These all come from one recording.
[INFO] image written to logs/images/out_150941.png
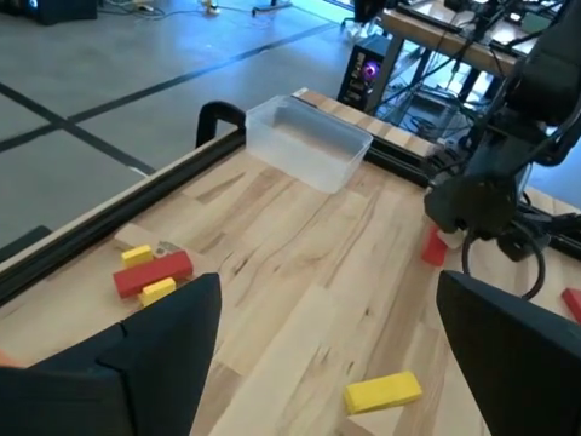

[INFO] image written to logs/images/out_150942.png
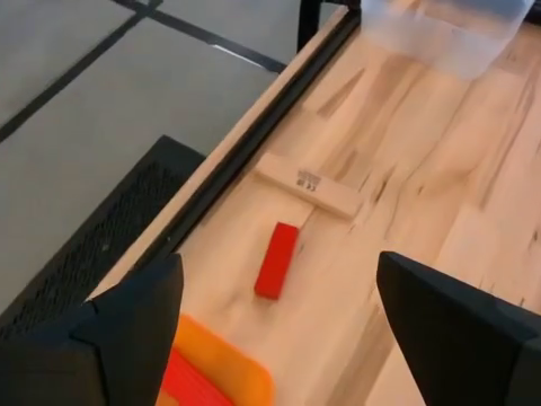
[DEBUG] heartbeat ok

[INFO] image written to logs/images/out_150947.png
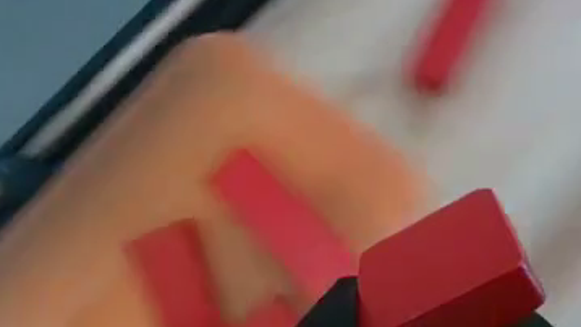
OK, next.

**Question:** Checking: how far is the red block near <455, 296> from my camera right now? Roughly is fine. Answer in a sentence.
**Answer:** The red block near <455, 296> sits about 8 cm away.

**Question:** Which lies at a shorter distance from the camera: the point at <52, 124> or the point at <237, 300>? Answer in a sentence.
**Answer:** The point at <237, 300> is closest.

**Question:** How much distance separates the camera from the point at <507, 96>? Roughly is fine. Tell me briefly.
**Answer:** Maybe 27 cm.

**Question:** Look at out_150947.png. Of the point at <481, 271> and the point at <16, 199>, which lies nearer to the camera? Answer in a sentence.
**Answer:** The point at <481, 271> sits closer.

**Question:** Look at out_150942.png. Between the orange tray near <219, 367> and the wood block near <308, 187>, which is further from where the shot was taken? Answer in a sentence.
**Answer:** The wood block is deeper.

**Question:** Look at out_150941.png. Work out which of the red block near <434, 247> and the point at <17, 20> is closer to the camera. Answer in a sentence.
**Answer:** The red block near <434, 247> is nearer the lens.

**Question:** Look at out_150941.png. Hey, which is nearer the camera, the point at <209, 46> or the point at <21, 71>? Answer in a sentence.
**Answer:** It's the point at <21, 71>.

